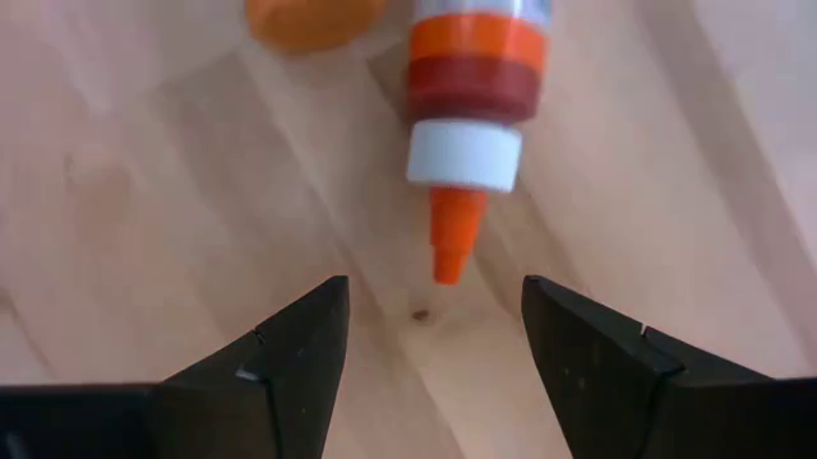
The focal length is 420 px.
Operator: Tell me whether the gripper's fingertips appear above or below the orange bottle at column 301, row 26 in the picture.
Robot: In the picture, the gripper's fingertips are below the orange bottle at column 301, row 26.
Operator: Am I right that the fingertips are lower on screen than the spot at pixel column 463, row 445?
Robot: Nope.
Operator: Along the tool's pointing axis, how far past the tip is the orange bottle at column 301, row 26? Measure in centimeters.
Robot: Approximately 1.9 centimeters.
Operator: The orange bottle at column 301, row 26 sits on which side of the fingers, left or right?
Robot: It's left for the orange bottle at column 301, row 26.
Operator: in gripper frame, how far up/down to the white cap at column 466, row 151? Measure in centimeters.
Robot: You'd move 3.8 centimeters up.
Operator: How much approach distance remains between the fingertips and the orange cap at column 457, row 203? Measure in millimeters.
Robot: Something like 6 millimeters.
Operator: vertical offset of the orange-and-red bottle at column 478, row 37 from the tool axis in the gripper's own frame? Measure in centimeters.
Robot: Go 6.3 centimeters up.
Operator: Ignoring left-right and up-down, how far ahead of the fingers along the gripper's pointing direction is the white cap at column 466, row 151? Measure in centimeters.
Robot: Estimated 0.5 centimeters.
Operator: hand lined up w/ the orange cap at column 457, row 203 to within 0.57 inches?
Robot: nope
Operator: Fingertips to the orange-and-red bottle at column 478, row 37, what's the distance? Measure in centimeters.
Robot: I'd put it at 6.4 centimeters.
